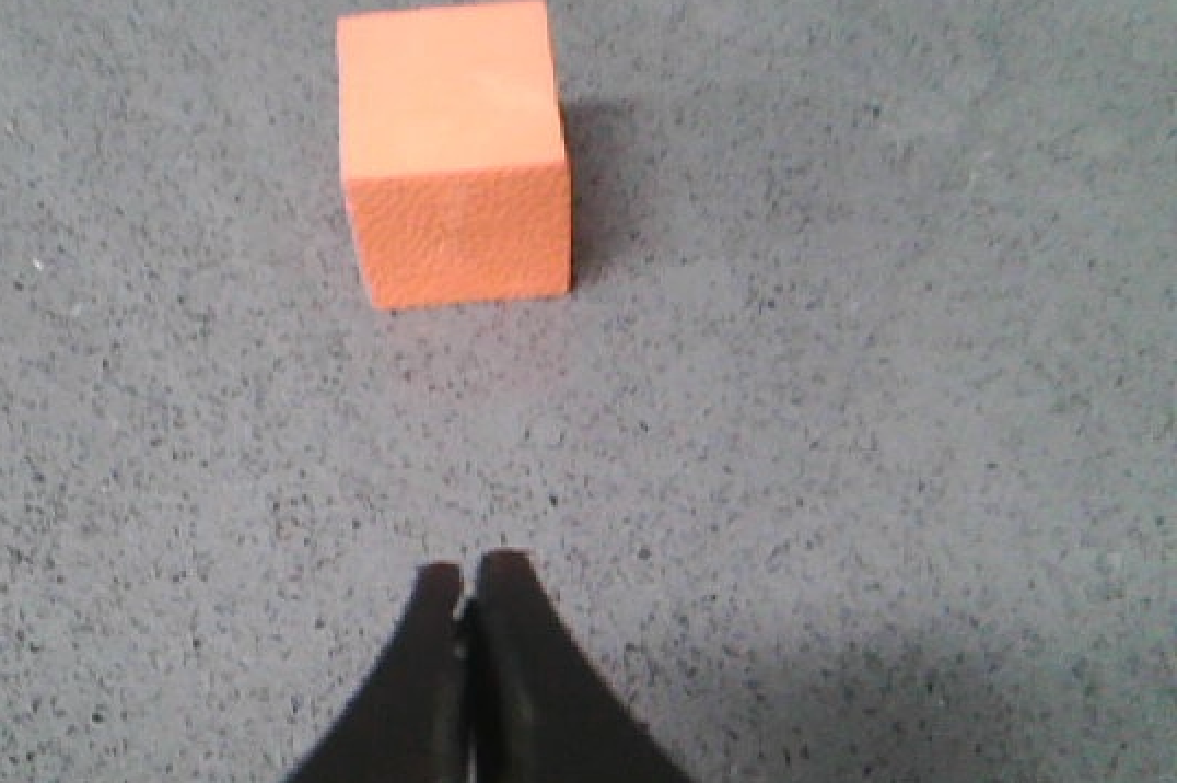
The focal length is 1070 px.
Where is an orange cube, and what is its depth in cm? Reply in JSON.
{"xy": [456, 165], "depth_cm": 27.2}
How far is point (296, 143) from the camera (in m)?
0.364
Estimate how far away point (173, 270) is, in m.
0.335
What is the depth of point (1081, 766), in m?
0.243
